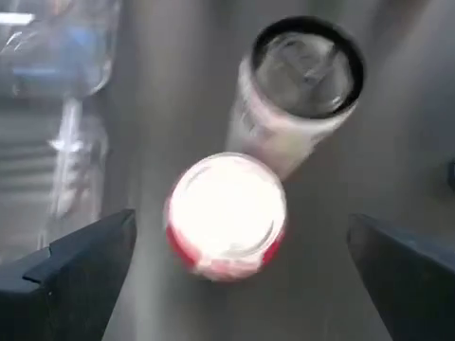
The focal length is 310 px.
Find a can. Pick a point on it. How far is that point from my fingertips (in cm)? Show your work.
Where the fingertips would meet: at (242, 227), depth ≈ 11.0 cm
Can: at (300, 67), depth ≈ 14.2 cm
Ahead = object depth - fingertip depth = 14.2 - 11.0 = 3.2 cm
Right of the fingertips ≈ 3.0 cm
Down from the fingertips ≈ -6.8 cm
Distance = √(ahead² + right² + down²) = √(3.2² + 3.0² + (-6.8)²) = 8.1 cm
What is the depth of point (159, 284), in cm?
26.0
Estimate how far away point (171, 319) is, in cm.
25.3
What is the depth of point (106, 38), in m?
0.328
